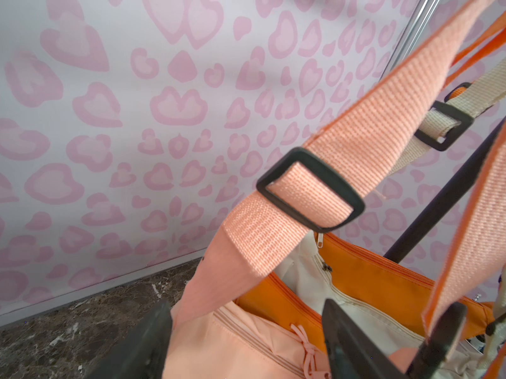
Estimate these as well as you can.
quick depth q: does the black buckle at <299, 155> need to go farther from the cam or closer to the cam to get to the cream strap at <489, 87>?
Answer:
farther
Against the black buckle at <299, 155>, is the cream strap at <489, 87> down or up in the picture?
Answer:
up
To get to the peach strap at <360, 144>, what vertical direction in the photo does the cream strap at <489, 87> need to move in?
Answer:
down
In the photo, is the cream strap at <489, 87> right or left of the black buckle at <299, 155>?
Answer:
right
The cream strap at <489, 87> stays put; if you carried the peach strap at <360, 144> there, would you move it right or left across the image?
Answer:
right
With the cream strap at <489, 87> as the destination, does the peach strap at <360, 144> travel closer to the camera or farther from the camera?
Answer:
farther
